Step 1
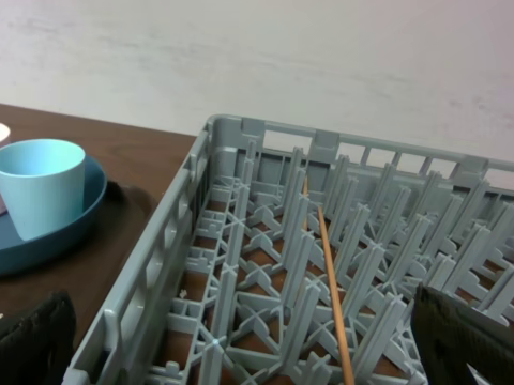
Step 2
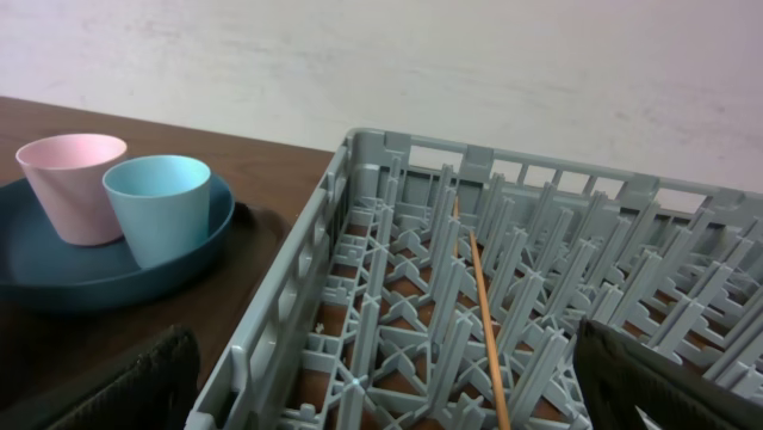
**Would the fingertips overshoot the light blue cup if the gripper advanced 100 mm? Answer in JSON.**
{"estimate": false}

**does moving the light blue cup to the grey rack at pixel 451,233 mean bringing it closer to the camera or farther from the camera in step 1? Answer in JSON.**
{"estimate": "farther"}

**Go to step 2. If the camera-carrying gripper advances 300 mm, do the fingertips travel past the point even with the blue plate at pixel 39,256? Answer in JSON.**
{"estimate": true}

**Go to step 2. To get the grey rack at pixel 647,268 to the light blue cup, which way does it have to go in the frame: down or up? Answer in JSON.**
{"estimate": "up"}

